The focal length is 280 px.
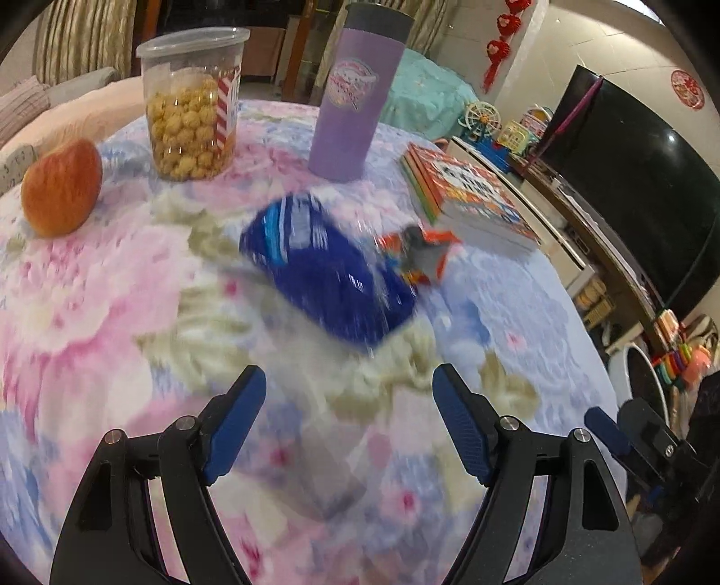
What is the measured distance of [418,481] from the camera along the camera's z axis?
114 mm

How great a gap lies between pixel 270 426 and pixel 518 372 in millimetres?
174

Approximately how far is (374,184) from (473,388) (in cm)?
23.1

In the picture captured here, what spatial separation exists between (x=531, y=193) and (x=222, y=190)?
1.434m

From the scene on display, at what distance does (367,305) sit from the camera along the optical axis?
12.3cm

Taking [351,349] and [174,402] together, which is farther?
[351,349]

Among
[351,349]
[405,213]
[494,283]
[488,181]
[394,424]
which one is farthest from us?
[488,181]

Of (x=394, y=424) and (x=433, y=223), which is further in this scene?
(x=433, y=223)

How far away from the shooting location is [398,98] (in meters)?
1.288

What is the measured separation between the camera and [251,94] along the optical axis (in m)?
2.064

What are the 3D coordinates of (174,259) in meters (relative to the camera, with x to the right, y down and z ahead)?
(-0.116, -0.025, 0.161)

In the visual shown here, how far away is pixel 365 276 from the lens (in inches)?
4.96

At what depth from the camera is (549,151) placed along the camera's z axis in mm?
1019

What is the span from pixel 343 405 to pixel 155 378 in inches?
3.84

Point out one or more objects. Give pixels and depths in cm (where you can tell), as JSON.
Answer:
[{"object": "crinkly blue foil snack bag", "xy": [324, 270], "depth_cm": 12.7}, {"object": "smaller crumpled orange-and-blue wrapper", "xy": [421, 254], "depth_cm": 18.7}, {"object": "round red-and-yellow apple", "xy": [61, 188]}, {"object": "grey lid", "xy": [380, 22]}]

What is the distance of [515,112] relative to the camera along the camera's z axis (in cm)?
128.6

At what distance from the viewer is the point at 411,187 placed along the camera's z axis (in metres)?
0.309

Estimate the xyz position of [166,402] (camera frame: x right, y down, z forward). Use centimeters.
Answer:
(-8.7, 5.2, 10.7)
